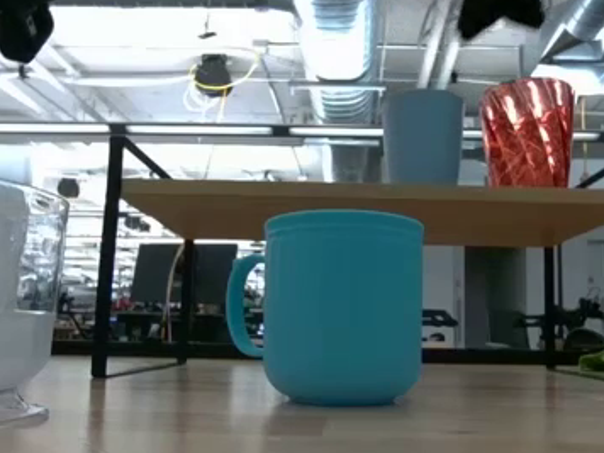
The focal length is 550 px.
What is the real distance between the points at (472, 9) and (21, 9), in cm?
39.7
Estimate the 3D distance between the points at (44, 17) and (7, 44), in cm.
5.6
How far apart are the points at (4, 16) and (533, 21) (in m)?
0.517
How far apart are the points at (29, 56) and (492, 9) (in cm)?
43.7
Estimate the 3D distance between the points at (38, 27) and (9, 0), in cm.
6.0
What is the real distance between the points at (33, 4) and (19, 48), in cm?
4.5
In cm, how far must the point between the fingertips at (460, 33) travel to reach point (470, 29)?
1.3
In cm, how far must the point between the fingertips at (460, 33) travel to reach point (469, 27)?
1.3
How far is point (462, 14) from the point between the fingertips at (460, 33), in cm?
1.8
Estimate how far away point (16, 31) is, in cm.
45.0
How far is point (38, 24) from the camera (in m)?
0.497
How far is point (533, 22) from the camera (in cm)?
61.6
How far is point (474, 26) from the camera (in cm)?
56.5
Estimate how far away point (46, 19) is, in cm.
49.7
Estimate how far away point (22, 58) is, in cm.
46.8
